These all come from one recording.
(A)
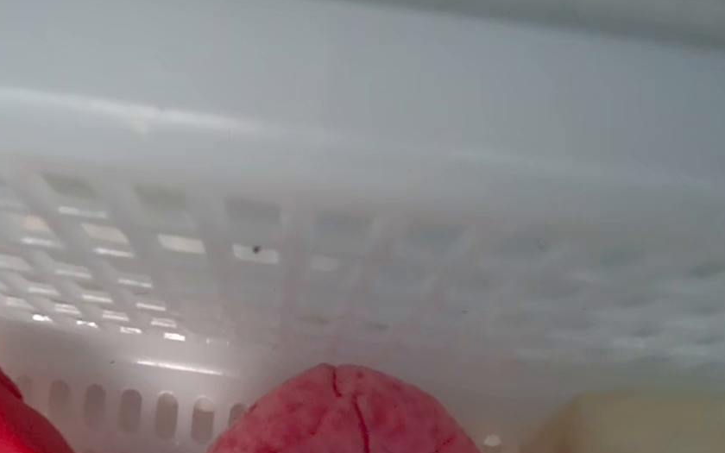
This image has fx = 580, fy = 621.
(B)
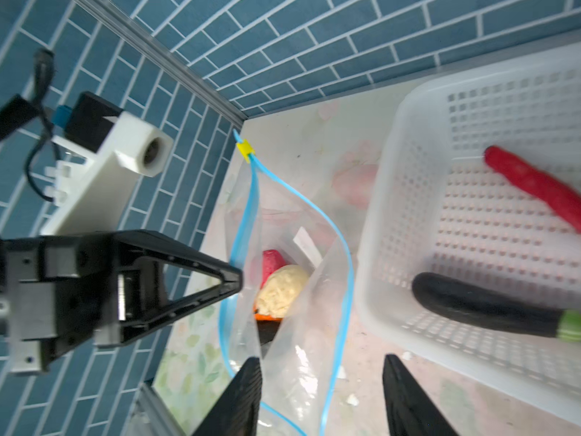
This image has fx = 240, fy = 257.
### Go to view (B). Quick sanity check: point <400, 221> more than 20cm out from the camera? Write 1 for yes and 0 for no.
1

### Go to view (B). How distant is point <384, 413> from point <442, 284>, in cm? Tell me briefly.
Straight line: 16.9cm.

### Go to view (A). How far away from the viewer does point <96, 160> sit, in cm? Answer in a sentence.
It's about 5.8cm away.

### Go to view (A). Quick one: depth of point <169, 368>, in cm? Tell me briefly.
14.7cm.

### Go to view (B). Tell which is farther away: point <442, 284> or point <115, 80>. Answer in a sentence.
Point <115, 80> is more distant.

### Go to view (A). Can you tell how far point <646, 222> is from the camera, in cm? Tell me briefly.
Roughly 6.3cm from the viewpoint.

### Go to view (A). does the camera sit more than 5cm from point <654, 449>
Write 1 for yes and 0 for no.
1

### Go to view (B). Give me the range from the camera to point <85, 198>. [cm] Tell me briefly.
15.5cm or so.

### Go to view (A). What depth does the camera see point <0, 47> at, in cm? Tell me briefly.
Estimated at 5.2cm.

